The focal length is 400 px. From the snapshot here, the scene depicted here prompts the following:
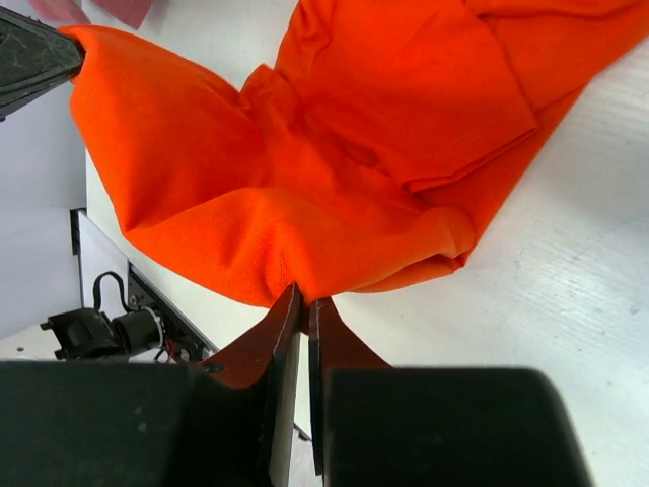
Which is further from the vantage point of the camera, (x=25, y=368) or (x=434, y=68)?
(x=434, y=68)

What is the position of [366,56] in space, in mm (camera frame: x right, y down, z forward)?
(29, -136, 279)

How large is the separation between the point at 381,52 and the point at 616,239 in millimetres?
186

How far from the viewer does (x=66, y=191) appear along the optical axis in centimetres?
72.1

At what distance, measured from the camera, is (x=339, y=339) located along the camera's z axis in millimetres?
92

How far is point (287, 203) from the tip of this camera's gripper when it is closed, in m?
0.036

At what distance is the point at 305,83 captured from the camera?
1.010 ft

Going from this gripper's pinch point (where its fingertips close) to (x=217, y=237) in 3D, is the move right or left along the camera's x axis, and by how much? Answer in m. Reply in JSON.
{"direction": "left", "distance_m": 0.035}

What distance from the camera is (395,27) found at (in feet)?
0.856

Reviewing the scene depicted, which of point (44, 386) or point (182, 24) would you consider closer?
point (44, 386)

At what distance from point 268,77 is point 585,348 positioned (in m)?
0.296

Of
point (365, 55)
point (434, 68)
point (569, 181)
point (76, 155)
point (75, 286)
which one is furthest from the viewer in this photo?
point (75, 286)

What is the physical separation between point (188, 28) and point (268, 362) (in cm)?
45.3

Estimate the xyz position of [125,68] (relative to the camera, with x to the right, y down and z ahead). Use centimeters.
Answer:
(-9.6, -8.7, 18.8)

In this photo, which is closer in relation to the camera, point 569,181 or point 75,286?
point 569,181

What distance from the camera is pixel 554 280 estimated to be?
242mm

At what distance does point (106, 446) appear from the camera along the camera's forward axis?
29 millimetres

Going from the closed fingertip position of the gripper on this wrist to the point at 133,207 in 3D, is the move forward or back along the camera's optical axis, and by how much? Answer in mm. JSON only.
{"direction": "forward", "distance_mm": 23}

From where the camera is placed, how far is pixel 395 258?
0.162 meters

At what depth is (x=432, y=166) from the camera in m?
0.260

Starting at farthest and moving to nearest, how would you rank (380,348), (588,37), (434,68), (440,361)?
(380,348)
(440,361)
(434,68)
(588,37)

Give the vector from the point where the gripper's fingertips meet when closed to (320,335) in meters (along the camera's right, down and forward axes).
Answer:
(0.005, 0.004, -0.055)

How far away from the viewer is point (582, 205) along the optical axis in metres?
0.224

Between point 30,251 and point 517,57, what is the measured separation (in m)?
0.829

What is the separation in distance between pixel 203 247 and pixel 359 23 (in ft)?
0.704

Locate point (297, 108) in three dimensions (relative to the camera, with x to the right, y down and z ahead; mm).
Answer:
(-21, -110, 308)

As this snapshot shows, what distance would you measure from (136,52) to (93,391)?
0.218m
